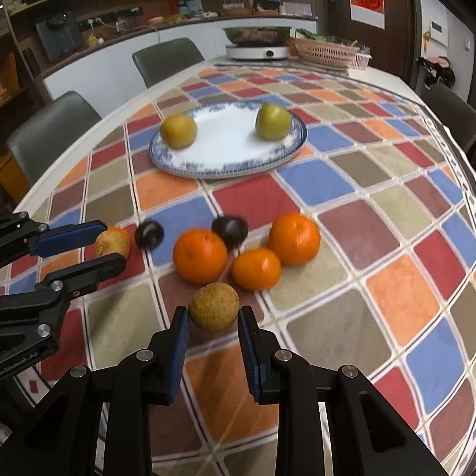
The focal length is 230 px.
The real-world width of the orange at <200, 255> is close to 4.0cm.
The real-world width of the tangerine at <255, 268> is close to 3.5cm.
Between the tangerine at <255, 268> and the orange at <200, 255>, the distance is 3.9cm.
